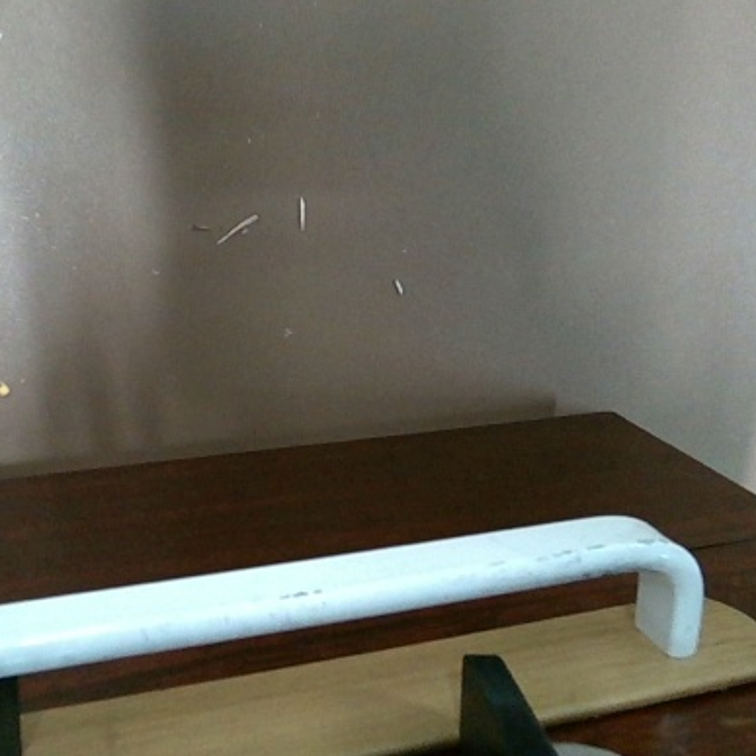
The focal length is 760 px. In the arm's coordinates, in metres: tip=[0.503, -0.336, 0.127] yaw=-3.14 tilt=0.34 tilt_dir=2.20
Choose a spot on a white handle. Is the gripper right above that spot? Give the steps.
White handle: at (278, 600)
Where the gripper would land: (235, 675)
Error right in the picture ≈ 0.006 m
Error up in the picture ≈ 0.032 m
Picture right, in the arm's axes = (cos(yaw), sin(yaw)) = (cos(-3.14), sin(-3.14)) = (-1.000, -0.002)
Picture up, in the arm's axes = (-sin(yaw), cos(yaw)) = (0.002, -1.000)
Move = error right · picture right + error up · picture up = 0.006 · (-1.000, -0.002) + 0.032 · (0.002, -1.000) = (-0.006, -0.032) m
New position = tip + move = (0.503, -0.336) + (-0.006, -0.032) = (0.497, -0.368) m
Distance to move = √((-0.006)² + (-0.032)²) = 0.033 m
Lined up (within 0.02 m)? 0.033 ≥ 0.02, so no
